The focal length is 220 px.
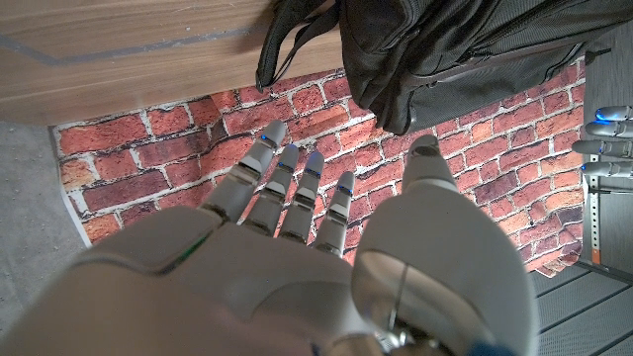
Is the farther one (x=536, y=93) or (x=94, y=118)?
(x=536, y=93)

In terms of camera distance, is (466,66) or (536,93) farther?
(536,93)

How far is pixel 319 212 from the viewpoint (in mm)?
669

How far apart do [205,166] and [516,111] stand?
1053 millimetres

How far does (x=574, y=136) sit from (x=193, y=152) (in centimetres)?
131.5

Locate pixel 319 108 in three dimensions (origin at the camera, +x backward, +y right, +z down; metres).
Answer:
(-0.628, -0.001, -0.205)

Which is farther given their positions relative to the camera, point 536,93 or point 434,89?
point 536,93

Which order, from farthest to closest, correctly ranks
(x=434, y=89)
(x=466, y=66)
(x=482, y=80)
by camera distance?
(x=482, y=80)
(x=434, y=89)
(x=466, y=66)

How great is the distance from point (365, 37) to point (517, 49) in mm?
149

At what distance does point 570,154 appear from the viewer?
2.711 feet

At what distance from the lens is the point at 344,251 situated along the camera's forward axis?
70.6 cm

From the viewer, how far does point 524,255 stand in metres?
0.843

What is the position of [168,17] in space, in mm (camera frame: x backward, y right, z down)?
(-272, -188, -193)

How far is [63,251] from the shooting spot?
48.0cm

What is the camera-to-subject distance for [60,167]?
51.0 centimetres

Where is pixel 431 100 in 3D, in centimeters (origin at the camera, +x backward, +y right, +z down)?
(-28.4, 14.4, -10.2)

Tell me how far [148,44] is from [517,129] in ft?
3.525

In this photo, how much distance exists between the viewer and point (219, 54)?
387 mm

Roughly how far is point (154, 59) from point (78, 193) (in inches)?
16.23

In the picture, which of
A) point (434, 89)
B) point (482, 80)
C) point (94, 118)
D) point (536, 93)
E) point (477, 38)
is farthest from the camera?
point (536, 93)

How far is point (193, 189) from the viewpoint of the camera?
62.1 centimetres

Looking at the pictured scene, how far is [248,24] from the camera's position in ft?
1.067

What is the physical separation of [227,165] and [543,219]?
114.2cm
